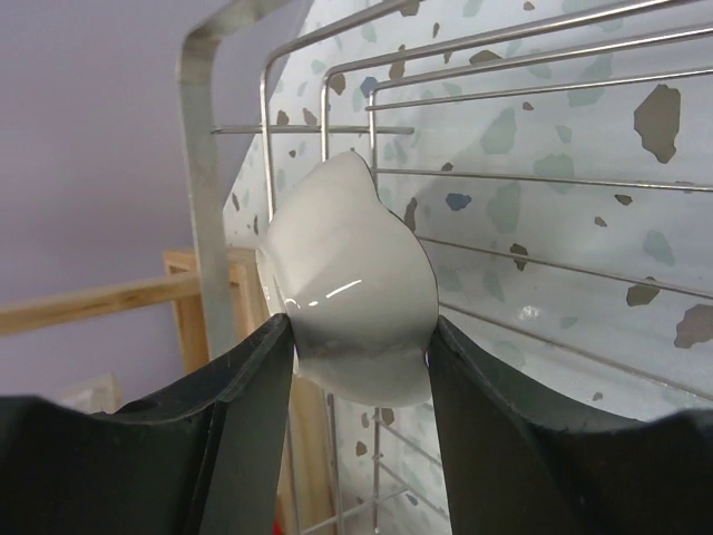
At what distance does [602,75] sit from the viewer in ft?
0.519

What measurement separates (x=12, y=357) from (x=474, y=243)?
2.193 ft

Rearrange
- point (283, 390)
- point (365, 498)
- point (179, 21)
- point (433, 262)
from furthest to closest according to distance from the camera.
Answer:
point (365, 498), point (179, 21), point (433, 262), point (283, 390)

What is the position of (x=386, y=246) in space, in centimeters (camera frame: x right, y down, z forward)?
(0.6, -0.8, 13.0)

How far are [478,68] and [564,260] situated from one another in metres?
0.093

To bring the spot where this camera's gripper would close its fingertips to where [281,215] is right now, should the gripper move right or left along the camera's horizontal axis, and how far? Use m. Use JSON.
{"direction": "left", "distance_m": 0.027}

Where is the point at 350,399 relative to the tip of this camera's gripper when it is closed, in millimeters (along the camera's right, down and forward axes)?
(-4, 25, 0)

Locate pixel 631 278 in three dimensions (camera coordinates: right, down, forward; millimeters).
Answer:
(100, 1, 163)

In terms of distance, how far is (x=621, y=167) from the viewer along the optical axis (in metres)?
0.159

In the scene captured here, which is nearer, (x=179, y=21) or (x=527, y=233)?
(x=527, y=233)

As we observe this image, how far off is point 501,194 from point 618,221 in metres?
0.052

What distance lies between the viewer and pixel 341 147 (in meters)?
0.287

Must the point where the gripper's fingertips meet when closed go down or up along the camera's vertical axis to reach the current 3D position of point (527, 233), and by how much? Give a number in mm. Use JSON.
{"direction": "up", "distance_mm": 36}

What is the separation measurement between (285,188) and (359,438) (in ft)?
0.673

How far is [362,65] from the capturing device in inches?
9.67

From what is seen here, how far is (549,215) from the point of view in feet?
0.604

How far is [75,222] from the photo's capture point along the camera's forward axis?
45.5cm

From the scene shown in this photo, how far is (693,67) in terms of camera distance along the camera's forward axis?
0.138m

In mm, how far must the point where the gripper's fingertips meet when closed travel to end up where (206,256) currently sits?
85

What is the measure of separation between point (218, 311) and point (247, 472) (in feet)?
0.407

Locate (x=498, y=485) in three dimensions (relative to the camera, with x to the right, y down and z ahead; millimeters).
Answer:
(21, 34, 70)

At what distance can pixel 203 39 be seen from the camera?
0.157 meters

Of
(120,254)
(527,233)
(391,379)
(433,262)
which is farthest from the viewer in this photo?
(120,254)

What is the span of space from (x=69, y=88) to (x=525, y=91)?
12.34 inches

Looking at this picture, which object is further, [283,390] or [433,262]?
[433,262]

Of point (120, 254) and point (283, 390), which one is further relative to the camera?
point (120, 254)

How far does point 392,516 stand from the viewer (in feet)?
1.054
